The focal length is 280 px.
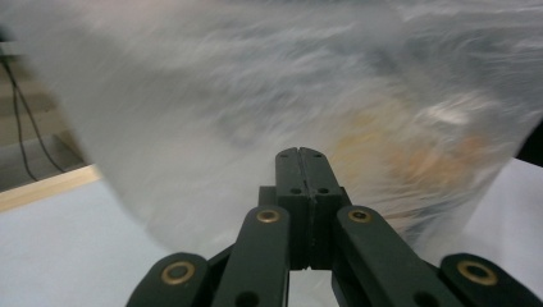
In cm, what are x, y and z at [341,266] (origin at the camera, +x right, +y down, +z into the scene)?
(1.8, 2.9, 7.2)

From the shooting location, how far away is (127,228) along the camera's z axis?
11.69 inches

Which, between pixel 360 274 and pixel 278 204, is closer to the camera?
pixel 360 274

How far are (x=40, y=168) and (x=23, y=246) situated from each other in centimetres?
135.6

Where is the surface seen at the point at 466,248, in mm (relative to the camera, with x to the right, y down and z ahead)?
(223, 109, 315)

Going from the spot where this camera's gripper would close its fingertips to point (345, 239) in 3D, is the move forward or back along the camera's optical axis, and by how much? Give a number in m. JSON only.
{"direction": "back", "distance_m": 0.048}

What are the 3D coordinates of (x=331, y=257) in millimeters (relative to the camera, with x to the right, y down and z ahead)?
(17, 30, 79)

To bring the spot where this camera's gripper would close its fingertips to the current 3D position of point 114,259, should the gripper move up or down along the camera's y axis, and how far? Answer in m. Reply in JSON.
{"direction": "down", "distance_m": 0.094}

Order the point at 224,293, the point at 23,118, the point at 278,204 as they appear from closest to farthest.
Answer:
the point at 224,293
the point at 278,204
the point at 23,118

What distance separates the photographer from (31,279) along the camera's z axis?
241 mm

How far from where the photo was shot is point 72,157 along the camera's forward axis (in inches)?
57.67

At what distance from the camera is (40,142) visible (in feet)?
4.074

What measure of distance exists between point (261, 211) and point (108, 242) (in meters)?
0.273

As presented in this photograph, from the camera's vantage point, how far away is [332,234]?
0.077 metres

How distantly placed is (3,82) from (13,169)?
41.9 centimetres

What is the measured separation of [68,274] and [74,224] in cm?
6.4

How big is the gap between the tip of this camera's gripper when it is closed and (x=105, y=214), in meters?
0.285

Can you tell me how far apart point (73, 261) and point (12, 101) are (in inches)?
47.73

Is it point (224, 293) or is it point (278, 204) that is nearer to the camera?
point (224, 293)

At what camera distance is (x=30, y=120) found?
1156mm

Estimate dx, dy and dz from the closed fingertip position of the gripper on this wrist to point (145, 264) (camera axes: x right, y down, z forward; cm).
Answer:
(-13.0, 9.8, 15.0)

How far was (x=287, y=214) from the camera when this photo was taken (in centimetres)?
7.3

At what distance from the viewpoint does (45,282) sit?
241 mm

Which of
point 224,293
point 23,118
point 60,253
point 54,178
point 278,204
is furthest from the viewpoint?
point 23,118

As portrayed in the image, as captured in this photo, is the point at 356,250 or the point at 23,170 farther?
the point at 23,170

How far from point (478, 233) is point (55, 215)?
492mm

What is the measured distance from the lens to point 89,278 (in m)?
0.246
